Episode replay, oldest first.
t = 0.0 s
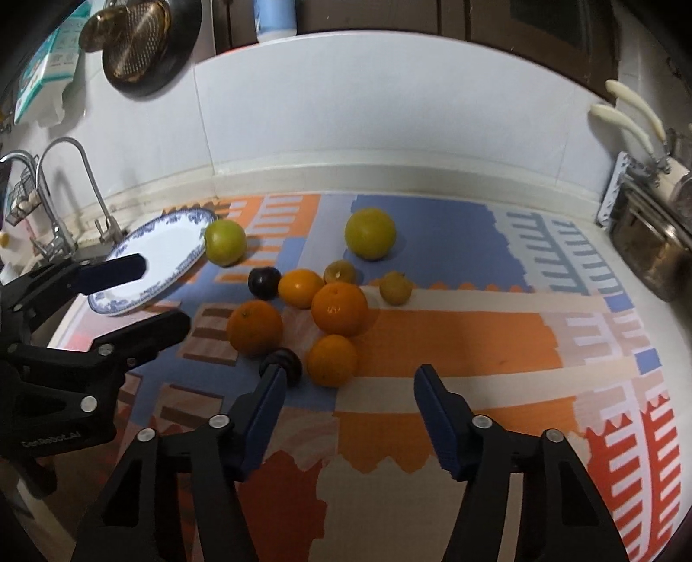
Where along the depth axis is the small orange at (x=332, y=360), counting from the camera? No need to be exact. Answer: The small orange at (x=332, y=360) sits 16 centimetres from the camera.
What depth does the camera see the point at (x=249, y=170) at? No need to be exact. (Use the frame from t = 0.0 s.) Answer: The point at (x=249, y=170) sits 37 centimetres from the camera.
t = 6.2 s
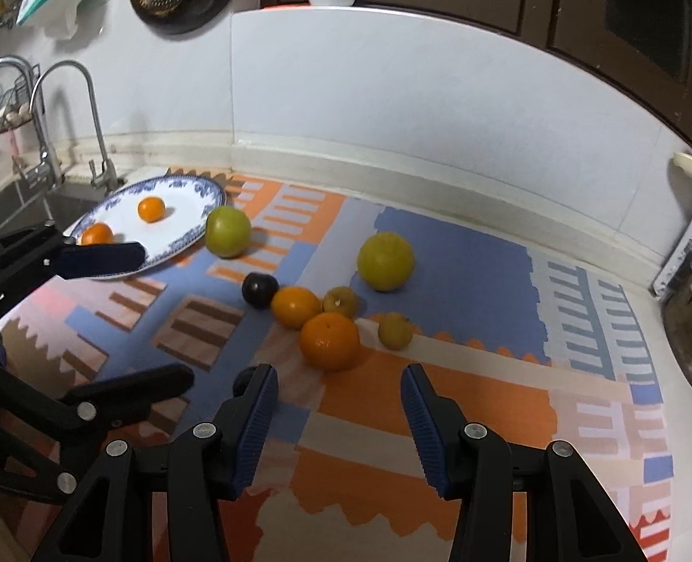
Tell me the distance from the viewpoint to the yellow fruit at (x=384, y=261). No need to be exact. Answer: The distance between the camera and the yellow fruit at (x=384, y=261) comes out to 25 centimetres.
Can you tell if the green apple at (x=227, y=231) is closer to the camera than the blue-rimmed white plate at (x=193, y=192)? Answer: Yes.
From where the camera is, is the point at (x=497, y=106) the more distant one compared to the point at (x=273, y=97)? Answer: No.
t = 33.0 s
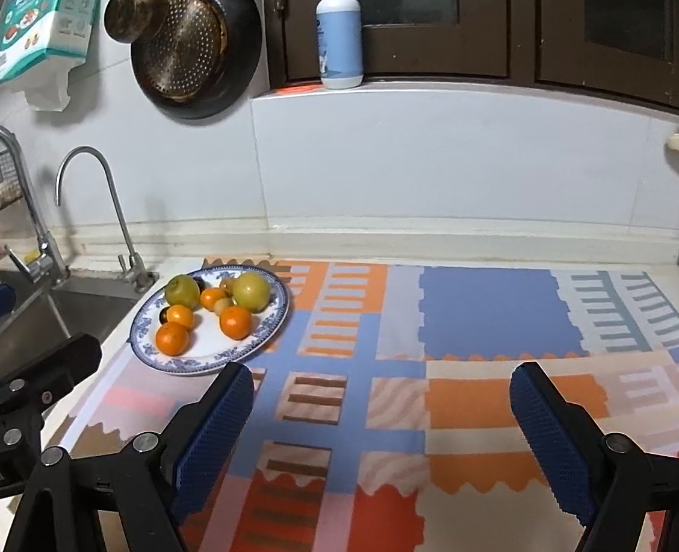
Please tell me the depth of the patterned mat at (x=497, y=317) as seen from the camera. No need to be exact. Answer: From the lens, the patterned mat at (x=497, y=317) is about 41 centimetres away.
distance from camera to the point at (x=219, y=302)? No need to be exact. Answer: The distance between the lens and the point at (x=219, y=302) is 45 centimetres.
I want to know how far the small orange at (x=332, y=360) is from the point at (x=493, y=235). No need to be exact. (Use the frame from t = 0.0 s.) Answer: The small orange at (x=332, y=360) and the point at (x=493, y=235) are 26 centimetres apart.
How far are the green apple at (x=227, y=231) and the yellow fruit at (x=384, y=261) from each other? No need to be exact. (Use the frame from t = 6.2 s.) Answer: The 3D distance between the green apple at (x=227, y=231) and the yellow fruit at (x=384, y=261) comes to 14 centimetres.
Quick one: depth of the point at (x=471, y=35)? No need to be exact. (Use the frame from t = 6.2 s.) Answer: The range from the camera to the point at (x=471, y=35) is 24 centimetres.
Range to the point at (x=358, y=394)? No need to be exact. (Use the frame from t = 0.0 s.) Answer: From the lens, the point at (x=358, y=394) is about 16 centimetres away.
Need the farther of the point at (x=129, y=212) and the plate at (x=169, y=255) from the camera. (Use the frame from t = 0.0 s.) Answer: Of the point at (x=129, y=212) and the plate at (x=169, y=255), the one sitting further away is the point at (x=129, y=212).
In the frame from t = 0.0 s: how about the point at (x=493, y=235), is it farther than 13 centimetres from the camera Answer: Yes.
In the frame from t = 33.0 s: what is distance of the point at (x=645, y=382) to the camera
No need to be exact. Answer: Relative to the camera, the point at (x=645, y=382) sits at a depth of 28 centimetres.
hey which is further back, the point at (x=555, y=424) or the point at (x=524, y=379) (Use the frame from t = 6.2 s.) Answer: Looking at the point at (x=555, y=424) and the point at (x=524, y=379), the one further back is the point at (x=524, y=379).
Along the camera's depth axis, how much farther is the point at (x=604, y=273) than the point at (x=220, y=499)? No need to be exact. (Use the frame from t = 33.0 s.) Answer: Compared with the point at (x=220, y=499), the point at (x=604, y=273) is farther from the lens by 19 centimetres.
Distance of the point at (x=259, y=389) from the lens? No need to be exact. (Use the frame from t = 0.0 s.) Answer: The point at (x=259, y=389) sits 9 centimetres from the camera.
